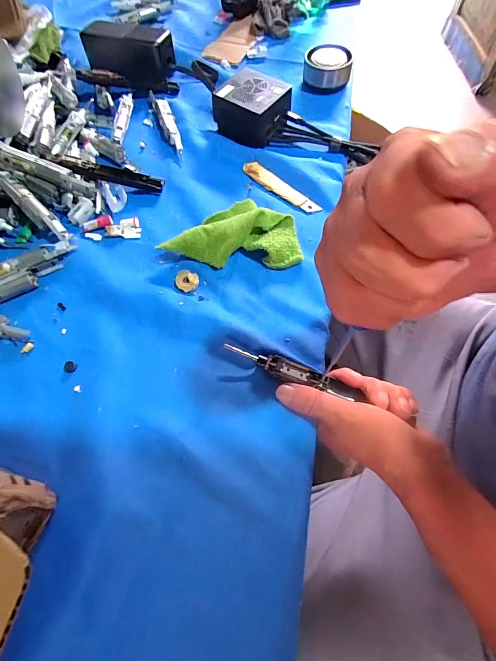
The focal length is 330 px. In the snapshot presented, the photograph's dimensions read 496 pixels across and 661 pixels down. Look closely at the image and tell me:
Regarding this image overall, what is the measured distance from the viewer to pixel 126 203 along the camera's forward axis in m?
0.39

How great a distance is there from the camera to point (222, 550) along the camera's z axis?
24.9 cm

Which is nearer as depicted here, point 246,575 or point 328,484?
point 246,575

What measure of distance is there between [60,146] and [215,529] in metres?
0.46

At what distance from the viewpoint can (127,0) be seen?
593 mm

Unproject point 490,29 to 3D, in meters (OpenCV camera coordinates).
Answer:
(0.951, -1.186, 1.303)

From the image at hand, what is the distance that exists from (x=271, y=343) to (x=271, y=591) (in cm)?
18.4

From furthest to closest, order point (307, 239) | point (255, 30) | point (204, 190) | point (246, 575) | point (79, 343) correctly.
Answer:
point (255, 30), point (204, 190), point (307, 239), point (79, 343), point (246, 575)

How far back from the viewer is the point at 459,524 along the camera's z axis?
0.727ft

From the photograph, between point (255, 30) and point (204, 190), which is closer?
point (204, 190)

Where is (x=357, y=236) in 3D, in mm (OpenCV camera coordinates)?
(43, -38, 132)

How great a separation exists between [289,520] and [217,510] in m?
0.06

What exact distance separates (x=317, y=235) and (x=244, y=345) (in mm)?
155

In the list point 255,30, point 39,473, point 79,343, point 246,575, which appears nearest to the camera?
point 246,575

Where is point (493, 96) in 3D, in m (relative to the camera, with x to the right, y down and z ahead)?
(1.034, -0.986, 1.400)

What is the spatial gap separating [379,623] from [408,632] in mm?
23

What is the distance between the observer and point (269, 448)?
27.4cm

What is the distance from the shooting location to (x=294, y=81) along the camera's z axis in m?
0.49

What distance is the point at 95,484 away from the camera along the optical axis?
0.26m

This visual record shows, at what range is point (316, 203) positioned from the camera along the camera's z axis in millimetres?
387

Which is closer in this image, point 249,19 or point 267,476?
point 267,476

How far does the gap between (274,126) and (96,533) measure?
474 mm

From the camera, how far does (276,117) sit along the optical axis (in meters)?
0.42
